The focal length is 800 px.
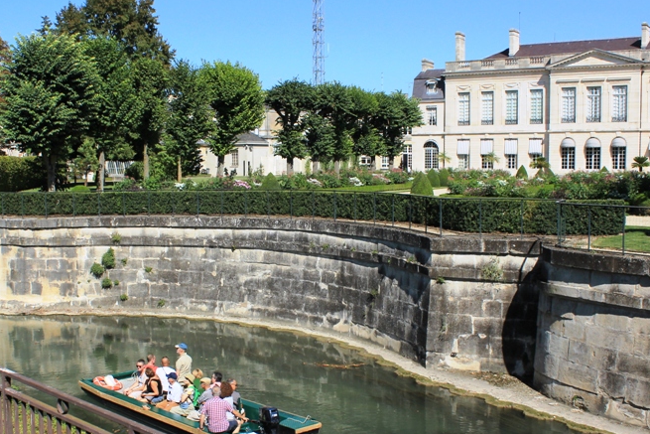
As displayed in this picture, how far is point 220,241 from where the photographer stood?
2481 cm

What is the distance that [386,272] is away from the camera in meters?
20.5

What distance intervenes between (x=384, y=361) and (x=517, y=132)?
35.9 metres

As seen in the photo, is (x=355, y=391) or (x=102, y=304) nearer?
(x=355, y=391)

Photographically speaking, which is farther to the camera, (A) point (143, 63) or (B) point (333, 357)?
(A) point (143, 63)

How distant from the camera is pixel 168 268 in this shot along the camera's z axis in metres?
25.2

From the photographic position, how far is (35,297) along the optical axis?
988 inches

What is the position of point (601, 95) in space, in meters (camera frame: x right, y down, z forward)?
(16.42, -7.18, 49.52)

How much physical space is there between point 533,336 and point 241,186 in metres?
14.2

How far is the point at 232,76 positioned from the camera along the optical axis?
37.4 meters

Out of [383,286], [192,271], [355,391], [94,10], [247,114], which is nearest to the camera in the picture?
[355,391]

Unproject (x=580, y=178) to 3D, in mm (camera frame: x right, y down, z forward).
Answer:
(9678, -1458, 31509)

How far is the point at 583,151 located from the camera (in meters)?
50.4

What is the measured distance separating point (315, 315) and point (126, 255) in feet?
22.6

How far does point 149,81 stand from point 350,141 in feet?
35.2

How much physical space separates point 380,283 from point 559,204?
5.53 m

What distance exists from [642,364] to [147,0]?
49387 mm

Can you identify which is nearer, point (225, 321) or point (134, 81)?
point (225, 321)

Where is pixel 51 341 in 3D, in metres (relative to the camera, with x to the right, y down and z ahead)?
(-7.42, 3.36, 21.20)

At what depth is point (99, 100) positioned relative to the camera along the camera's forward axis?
30.0m

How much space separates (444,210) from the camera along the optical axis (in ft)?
64.0

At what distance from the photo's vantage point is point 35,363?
18824 millimetres

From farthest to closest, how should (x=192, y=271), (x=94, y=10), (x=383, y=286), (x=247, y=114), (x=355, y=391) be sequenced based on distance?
(x=94, y=10) → (x=247, y=114) → (x=192, y=271) → (x=383, y=286) → (x=355, y=391)
